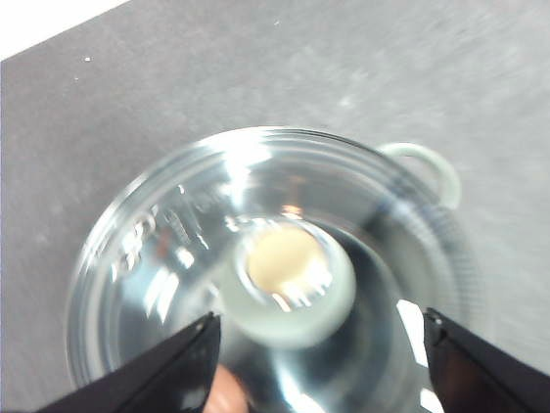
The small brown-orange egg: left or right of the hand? left
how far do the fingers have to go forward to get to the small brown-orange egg 126 millimeters
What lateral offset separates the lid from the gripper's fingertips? left 101 millimeters
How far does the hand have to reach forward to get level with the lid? 173 millimeters
